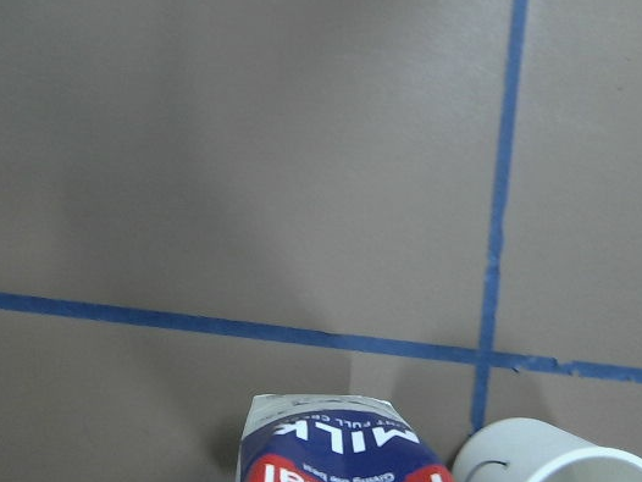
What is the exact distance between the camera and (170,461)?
326 millimetres

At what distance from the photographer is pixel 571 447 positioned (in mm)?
281

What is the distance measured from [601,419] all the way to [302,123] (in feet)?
0.87

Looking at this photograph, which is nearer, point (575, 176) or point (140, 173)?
point (140, 173)

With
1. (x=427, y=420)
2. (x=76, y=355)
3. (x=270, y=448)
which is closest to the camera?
(x=270, y=448)

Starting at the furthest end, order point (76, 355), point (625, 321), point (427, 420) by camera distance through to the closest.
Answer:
point (625, 321) > point (427, 420) > point (76, 355)

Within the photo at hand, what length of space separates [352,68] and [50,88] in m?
0.18

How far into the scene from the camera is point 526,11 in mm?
380

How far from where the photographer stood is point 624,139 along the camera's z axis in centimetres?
38.1

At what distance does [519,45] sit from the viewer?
14.83 inches

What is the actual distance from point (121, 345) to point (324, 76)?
0.20 metres

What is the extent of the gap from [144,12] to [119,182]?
0.345 feet

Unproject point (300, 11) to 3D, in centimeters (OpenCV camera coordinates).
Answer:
(-1.3, -14.3, 36.0)

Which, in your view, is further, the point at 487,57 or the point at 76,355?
the point at 487,57

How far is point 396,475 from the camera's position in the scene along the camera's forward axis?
20.1 cm

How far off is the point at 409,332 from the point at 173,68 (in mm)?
216

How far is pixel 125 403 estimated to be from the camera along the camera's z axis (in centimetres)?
32.6

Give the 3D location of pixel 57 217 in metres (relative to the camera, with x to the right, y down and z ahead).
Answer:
(-0.155, -0.014, 0.331)

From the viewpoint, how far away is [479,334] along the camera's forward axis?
14.05 inches

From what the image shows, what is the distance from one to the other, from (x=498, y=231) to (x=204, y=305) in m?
0.19

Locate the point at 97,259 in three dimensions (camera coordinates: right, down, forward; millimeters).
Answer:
(-132, 11, 331)

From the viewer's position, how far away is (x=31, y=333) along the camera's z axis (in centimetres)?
32.3
